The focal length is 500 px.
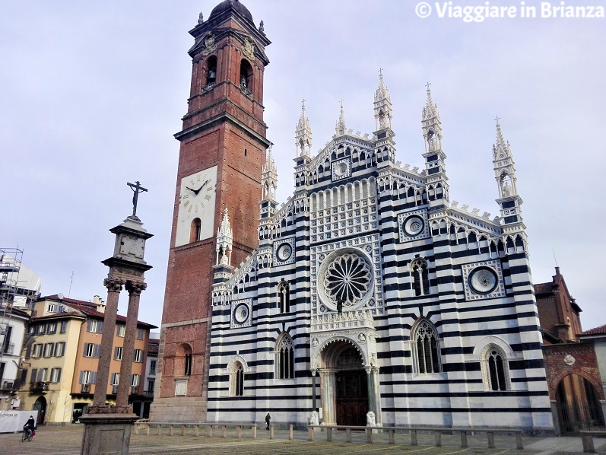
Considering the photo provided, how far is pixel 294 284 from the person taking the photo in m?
35.2

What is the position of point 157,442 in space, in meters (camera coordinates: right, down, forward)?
(-7.24, 10.65, 24.99)

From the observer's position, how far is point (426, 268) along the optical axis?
30.4 meters

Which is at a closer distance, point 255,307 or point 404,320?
point 404,320

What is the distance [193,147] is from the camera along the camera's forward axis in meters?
45.2

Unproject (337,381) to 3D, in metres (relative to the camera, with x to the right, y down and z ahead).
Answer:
(2.16, 9.72, 31.81)

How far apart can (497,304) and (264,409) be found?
16.3 metres

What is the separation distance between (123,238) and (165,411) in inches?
969

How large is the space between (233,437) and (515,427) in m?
14.8

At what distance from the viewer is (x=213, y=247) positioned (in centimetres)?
4019

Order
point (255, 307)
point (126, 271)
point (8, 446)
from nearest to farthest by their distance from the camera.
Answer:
1. point (126, 271)
2. point (8, 446)
3. point (255, 307)

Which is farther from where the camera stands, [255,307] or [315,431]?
[255,307]

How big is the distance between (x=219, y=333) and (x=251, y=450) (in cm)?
1804

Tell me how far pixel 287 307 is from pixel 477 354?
13.3 meters

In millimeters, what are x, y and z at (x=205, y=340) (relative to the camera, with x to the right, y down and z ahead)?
(-7365, 8543, 38131)

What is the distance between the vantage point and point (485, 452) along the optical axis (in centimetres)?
1892

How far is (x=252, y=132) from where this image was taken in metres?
45.8

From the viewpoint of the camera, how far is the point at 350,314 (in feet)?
104

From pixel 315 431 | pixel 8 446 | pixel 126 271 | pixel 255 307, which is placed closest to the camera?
pixel 126 271

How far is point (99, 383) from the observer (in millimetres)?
15981

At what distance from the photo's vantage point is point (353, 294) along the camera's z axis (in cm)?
3269

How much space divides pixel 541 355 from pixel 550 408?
2513 millimetres

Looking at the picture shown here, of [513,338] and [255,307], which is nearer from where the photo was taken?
[513,338]
